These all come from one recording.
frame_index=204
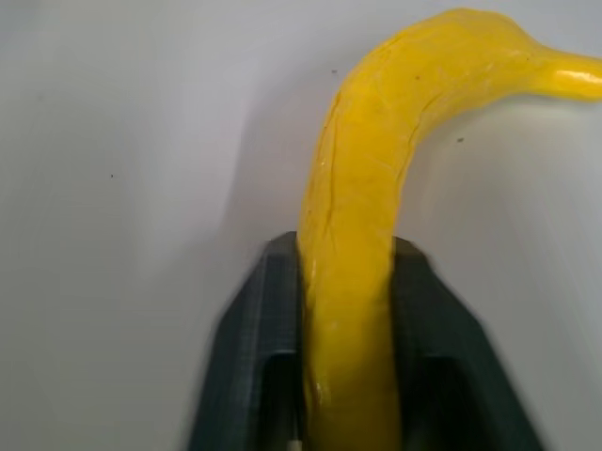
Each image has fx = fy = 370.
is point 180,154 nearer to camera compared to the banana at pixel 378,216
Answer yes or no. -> No
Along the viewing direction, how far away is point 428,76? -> About 3.5 in
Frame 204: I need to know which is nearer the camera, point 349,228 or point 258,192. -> Point 349,228
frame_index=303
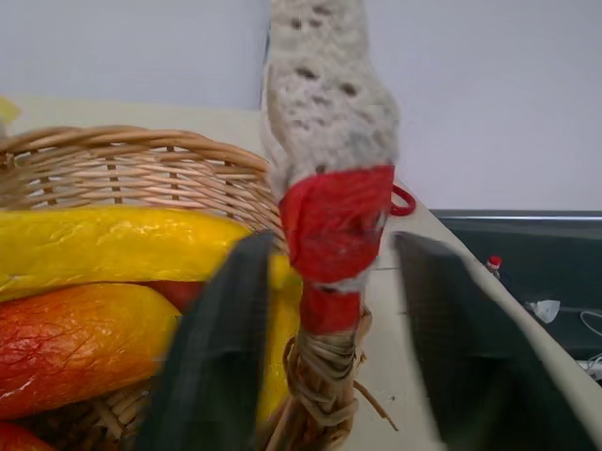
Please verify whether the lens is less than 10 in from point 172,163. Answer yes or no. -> Yes
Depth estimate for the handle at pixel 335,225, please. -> About 2.8 in
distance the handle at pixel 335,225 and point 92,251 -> About 5.0 in
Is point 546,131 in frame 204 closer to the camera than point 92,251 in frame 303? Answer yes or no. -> Yes
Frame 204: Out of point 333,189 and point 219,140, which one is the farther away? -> Point 219,140
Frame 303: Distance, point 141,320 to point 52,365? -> About 1.3 in
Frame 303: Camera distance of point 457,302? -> About 2.7 in
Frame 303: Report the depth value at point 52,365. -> About 5.2 in
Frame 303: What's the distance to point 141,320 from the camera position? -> About 6.0 in
